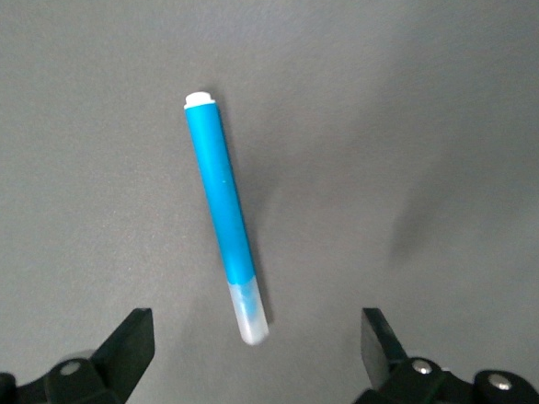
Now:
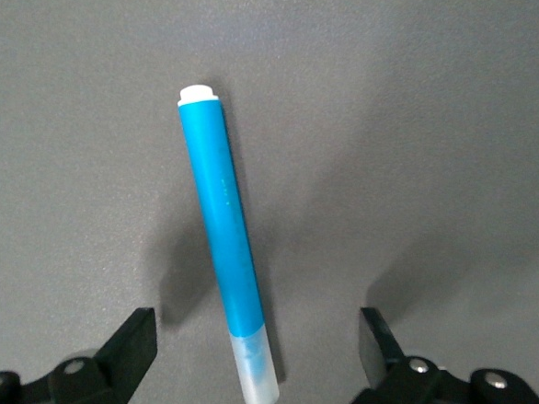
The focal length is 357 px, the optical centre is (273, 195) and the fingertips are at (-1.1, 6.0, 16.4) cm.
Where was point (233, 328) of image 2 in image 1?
[230, 277]
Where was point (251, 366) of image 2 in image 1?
[245, 307]
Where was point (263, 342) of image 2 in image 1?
[254, 290]
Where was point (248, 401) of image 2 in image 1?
[244, 337]
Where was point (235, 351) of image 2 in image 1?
[232, 295]
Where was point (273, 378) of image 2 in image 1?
[263, 318]
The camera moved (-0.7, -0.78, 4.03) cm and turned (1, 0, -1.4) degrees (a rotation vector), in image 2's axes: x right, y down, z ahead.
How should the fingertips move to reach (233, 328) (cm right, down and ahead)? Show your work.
In image 1: (230, 277)
Lens distortion: small
With the camera's turn undone = (230, 277) rotated by (-1, 0, 1.4) degrees = (228, 283)
Shift in y = 283 - 328 = -45 px
Pixels from centre = 283 - 195 = 88 px
Depth = (focal length * move down - pixels from centre * move ahead) / shift = (357 * (-0.78) - 88 * 4.03) / (-45) = (-278.46 - 354.64) / (-45) = -633.1 / (-45) = 14.1 cm
Right of the camera = (x - centre x) * depth / focal length = (233 - 273) * 14.1 / 357 = -1.6 cm
Down from the camera = (y - centre y) * depth / focal length = (328 - 195) * 14.1 / 357 = 5.3 cm
From the fingertips = (right, down, depth) - fingertips = (-1.6, 5.3, 14.1) - (-1.1, 6.0, 16.4) = (-0.5, -0.7, -2.3) cm
Between the fingers? yes
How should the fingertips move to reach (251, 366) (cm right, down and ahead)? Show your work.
In image 1: (245, 307)
Lens distortion: small
With the camera's turn undone = (245, 307) rotated by (-1, 0, 1.4) degrees = (242, 313)
Shift in y = 313 - 366 = -53 px
Pixels from centre = 313 - 195 = 118 px
Depth = (focal length * move down - pixels from centre * move ahead) / shift = (357 * (-0.78) - 118 * 4.03) / (-53) = (-278.46 - 475.54) / (-53) = -754 / (-53) = 14.2 cm
Right of the camera = (x - centre x) * depth / focal length = (251 - 273) * 14.2 / 357 = -0.9 cm
Down from the camera = (y - centre y) * depth / focal length = (366 - 195) * 14.2 / 357 = 6.8 cm
From the fingertips = (right, down, depth) - fingertips = (-0.9, 6.8, 14.2) - (-1.1, 6.0, 16.4) = (0.2, 0.8, -2.2) cm
Between the fingers? yes
